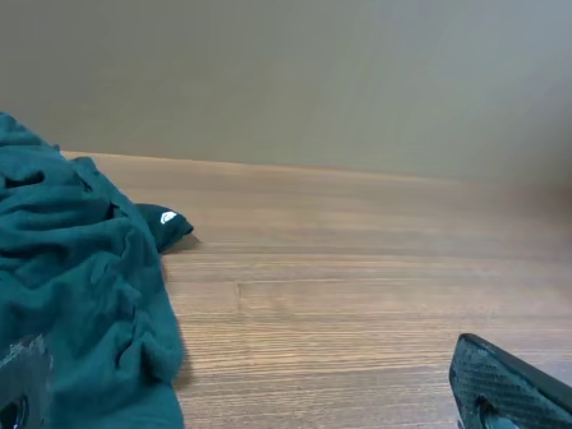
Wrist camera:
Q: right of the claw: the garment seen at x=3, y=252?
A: No
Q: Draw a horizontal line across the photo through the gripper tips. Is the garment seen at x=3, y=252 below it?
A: No
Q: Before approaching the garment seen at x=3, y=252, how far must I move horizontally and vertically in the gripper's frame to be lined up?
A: 6.7 inches left; 3.1 inches down
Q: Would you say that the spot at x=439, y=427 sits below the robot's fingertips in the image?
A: Yes
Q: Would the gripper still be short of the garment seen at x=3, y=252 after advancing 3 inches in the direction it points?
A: Yes
